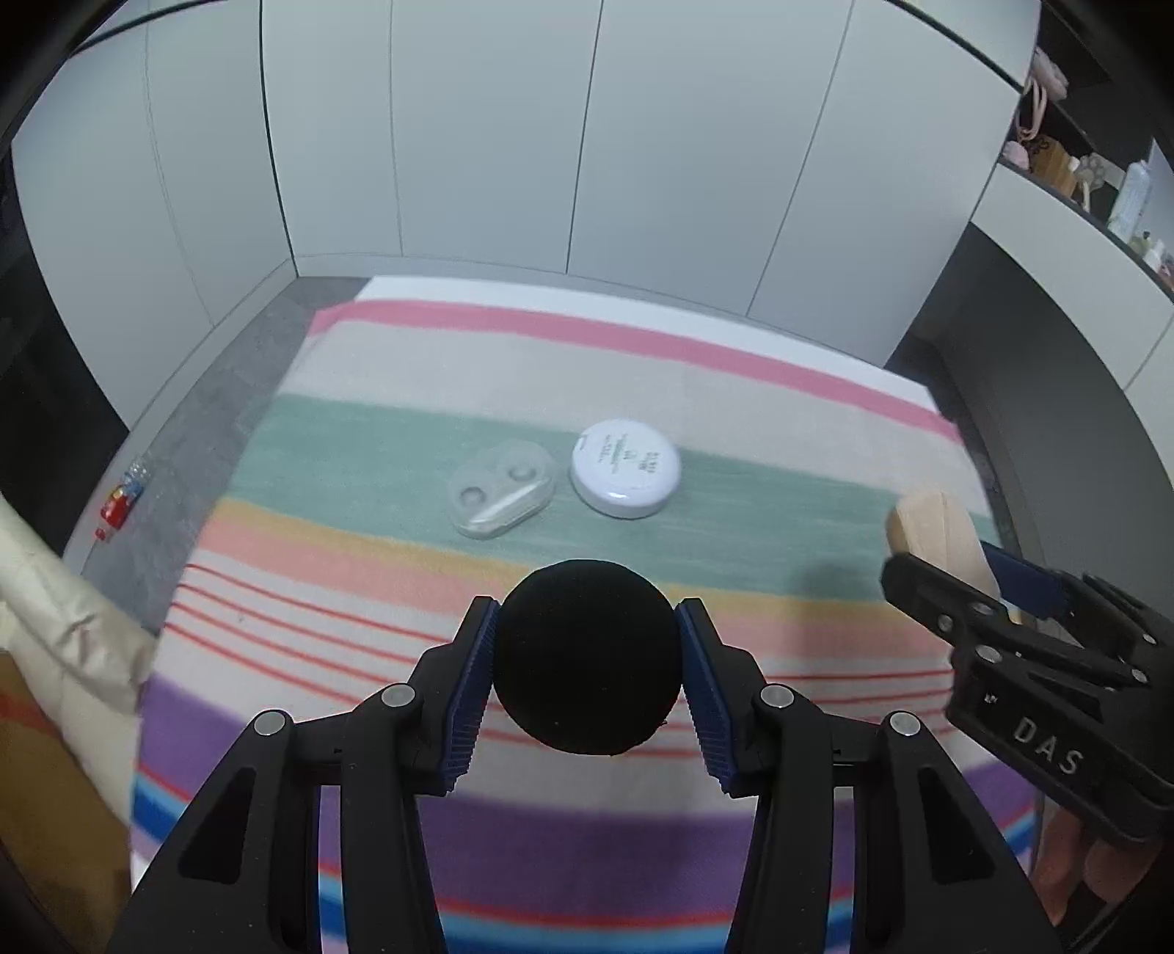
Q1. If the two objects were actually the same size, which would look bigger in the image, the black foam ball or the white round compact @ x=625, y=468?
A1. the black foam ball

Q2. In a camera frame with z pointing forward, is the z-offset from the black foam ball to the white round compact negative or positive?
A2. positive

